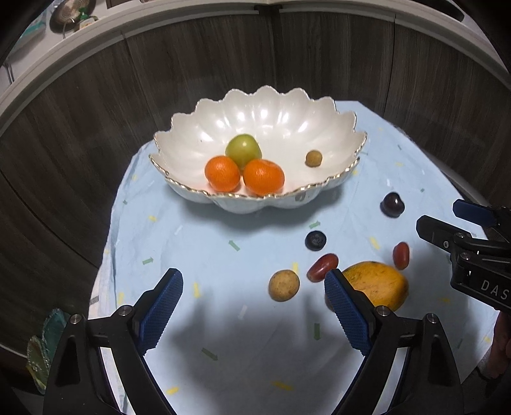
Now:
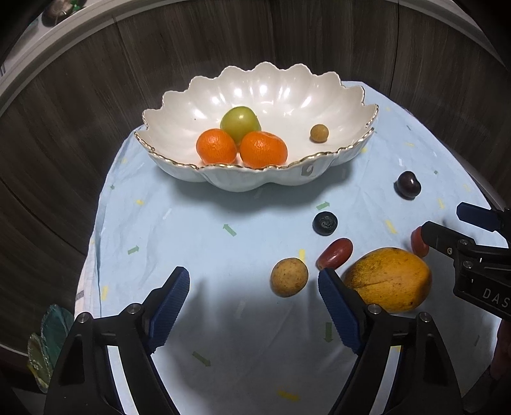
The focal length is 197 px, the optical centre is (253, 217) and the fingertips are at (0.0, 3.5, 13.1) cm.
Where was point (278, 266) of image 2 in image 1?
[274, 276]
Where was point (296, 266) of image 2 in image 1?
[289, 276]
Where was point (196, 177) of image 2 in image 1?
[205, 200]
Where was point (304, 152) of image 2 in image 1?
[300, 176]
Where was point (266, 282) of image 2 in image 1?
[265, 289]
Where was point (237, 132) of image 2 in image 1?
[241, 159]
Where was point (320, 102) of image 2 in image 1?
[315, 127]
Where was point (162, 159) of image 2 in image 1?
[178, 185]
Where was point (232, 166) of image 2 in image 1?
[238, 196]
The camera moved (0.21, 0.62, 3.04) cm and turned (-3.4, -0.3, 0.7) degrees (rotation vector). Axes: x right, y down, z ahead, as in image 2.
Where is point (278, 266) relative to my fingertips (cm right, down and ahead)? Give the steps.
Match in image 1: (274, 276)
Lens distortion: small
Without the rotation = (274, 276) rotated by (3.4, 0.3, -0.7) degrees = (275, 263)
Parallax in x = 275 - 278 = -3 px, too small to triangulate
Estimated depth ≈ 13.2 cm
Right of the camera = (x - centre x) * depth / focal length = (278 - 253) * 13.2 / 197 = 1.7 cm
Down from the camera = (y - centre y) * depth / focal length = (266 - 217) * 13.2 / 197 = 3.3 cm
Offset = (right, down, depth) - fingertips = (1.7, 3.3, 13.2) - (0.0, 3.5, 13.1) = (1.7, -0.2, 0.1) cm
Between the fingers? yes
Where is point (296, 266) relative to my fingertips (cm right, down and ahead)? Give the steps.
Match in image 1: (289, 276)
Lens distortion: small
Without the rotation = (289, 276) rotated by (3.4, 0.3, -0.7) degrees = (290, 263)
Parallax in x = 290 - 296 = -6 px, too small to triangulate
Estimated depth ≈ 12.8 cm
Right of the camera ≈ 2.9 cm
Down from the camera ≈ 3.3 cm
Offset = (right, down, depth) - fingertips = (2.9, 3.3, 12.8) - (0.0, 3.5, 13.1) = (2.9, -0.2, -0.3) cm
Between the fingers? maybe
